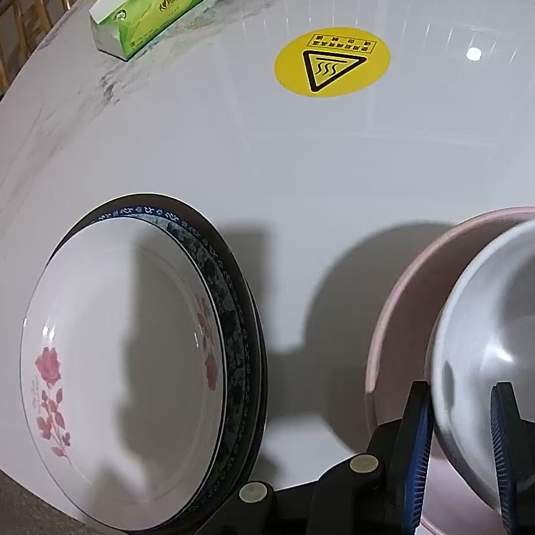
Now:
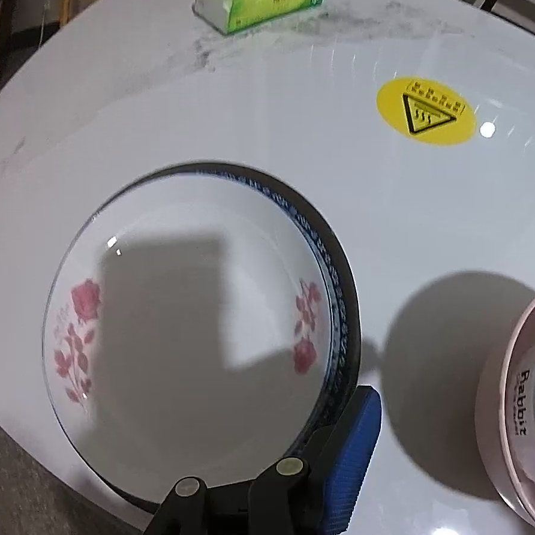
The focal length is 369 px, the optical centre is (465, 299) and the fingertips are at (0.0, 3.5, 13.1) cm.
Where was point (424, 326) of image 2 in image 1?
[347, 299]
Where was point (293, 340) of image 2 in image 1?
[203, 356]
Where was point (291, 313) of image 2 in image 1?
[196, 331]
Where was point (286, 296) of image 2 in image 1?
[188, 315]
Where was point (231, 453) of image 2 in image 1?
[177, 472]
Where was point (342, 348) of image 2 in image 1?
[246, 355]
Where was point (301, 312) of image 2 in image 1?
[203, 328]
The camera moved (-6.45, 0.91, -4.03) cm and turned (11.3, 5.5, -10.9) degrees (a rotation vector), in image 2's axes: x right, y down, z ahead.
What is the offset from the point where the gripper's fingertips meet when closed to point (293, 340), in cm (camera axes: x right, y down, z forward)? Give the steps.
Same point in image 1: (203, 356)
Lens distortion: too large to triangulate
Estimated depth ≈ 17.3 cm
Right of the camera ≈ -8.8 cm
Down from the camera ≈ 2.1 cm
From the fingertips = (right, down, depth) - fingertips = (-8.8, 2.1, 17.3) - (0.0, 3.5, 13.1) = (-8.8, -1.4, 4.2) cm
Would closing now pinch that exact spot? no
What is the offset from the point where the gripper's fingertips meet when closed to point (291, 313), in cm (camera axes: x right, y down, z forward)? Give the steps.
Same point in image 1: (196, 331)
Lens distortion: too large to triangulate
Estimated depth ≈ 17.8 cm
Right of the camera ≈ -9.1 cm
Down from the camera ≈ 0.8 cm
From the fingertips = (right, down, depth) - fingertips = (-9.1, 0.8, 17.8) - (0.0, 3.5, 13.1) = (-9.1, -2.7, 4.7) cm
Would closing now pinch that exact spot? no
